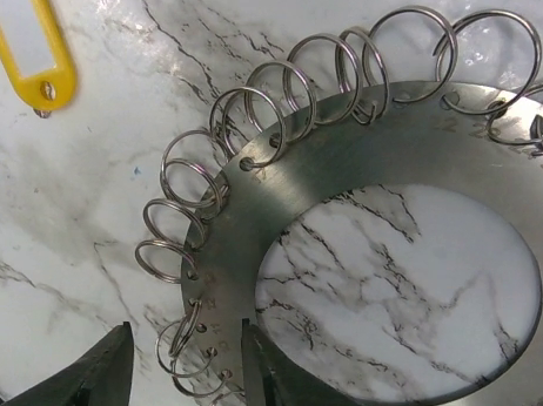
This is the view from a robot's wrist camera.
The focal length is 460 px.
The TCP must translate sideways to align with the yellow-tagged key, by 5.0 centimetres left.
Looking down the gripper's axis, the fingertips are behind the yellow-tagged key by 6.7 centimetres.
